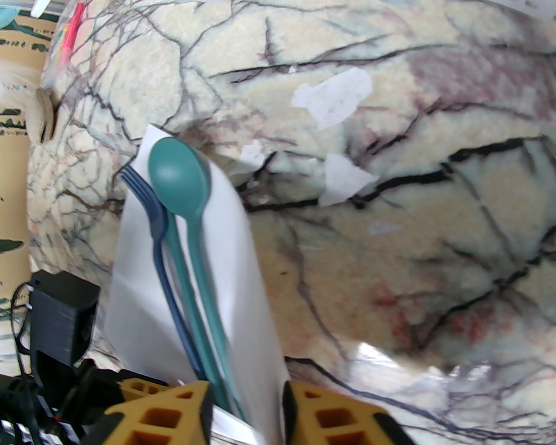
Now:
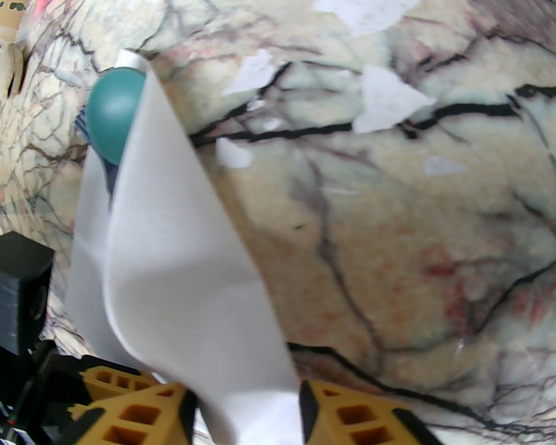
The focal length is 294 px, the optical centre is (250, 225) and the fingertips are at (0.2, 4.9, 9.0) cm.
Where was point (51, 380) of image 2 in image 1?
[92, 388]
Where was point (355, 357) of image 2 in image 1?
[328, 367]
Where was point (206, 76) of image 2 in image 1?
[217, 158]
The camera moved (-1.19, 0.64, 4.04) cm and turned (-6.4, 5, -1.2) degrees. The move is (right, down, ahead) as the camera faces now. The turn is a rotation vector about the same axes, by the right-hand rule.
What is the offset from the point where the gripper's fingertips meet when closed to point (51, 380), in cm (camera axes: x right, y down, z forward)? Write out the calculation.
Same point in image 1: (92, 388)
Lens distortion: small
With the camera's turn undone = (92, 388) rotated by (6.4, -5, 1.2) degrees = (64, 351)
Disparity in y = 351 - 380 = -29 px
Pixels from centre = 351 - 225 = 126 px
Depth = (focal length · move down - pixels from centre · move ahead) / disparity = (294 · 0.64 - 126 · 4.04) / (-29) = (188.16 - 509.04) / (-29) = -320.88 / (-29) = 11.1 cm
Right of the camera ≈ -11.0 cm
Down from the camera ≈ 8.5 cm
From the fingertips = (right, down, depth) - fingertips = (-11.0, 8.5, 11.1) - (0.2, 4.9, 9.0) = (-11.2, 3.6, 2.1) cm
Between the fingers? no
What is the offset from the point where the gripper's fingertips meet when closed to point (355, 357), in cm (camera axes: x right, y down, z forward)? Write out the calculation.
Same point in image 1: (328, 367)
Lens distortion: small
With the camera's turn undone = (328, 367) rotated by (6.4, -5, 1.2) degrees = (296, 328)
Disparity in x = 296 - 355 = -59 px
Pixels from centre = 296 - 250 = 46 px
Depth = (focal length · move right - pixels from centre · move ahead) / disparity = (294 · (-1.19) - 46 · 4.04) / (-59) = (-349.86 - 185.84) / (-59) = -535.7 / (-59) = 9.1 cm
Right of the camera ≈ 3.7 cm
Down from the camera ≈ 4.7 cm
From the fingertips = (right, down, depth) - fingertips = (3.7, 4.7, 9.1) - (0.2, 4.9, 9.0) = (3.5, -0.2, 0.1) cm
Between the fingers? maybe
